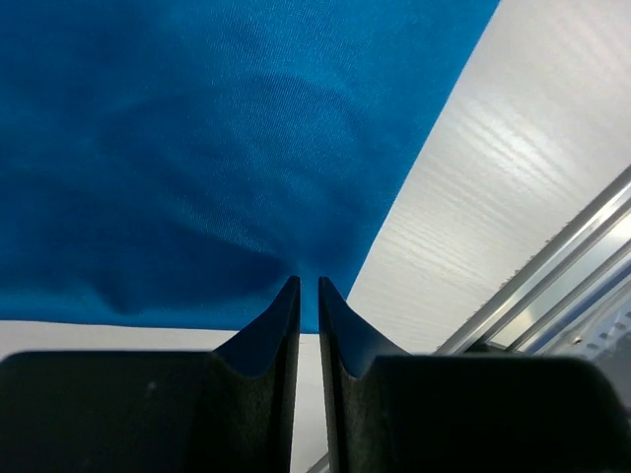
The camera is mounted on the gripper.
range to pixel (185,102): 117mm
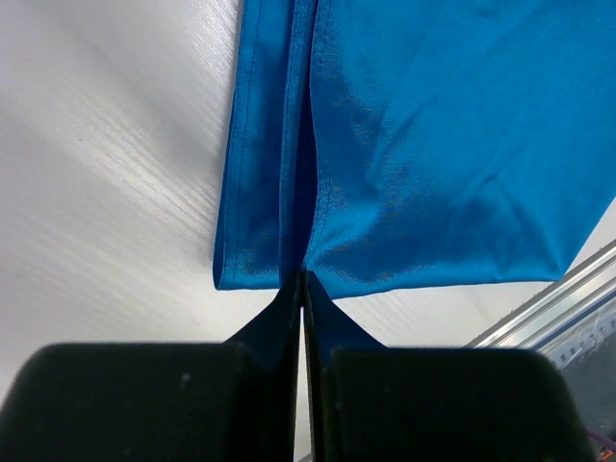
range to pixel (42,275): 168mm
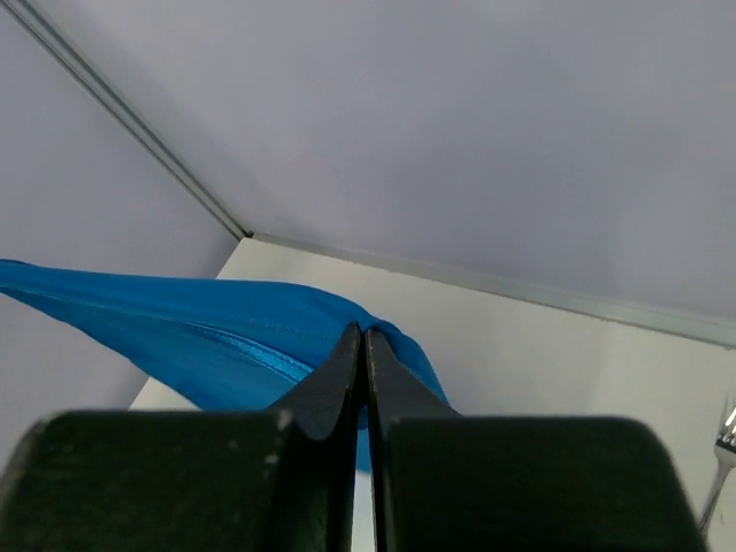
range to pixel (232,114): 604mm
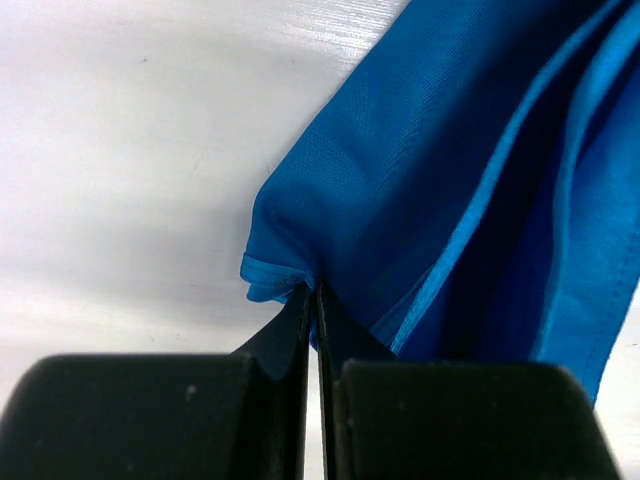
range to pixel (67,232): 145mm
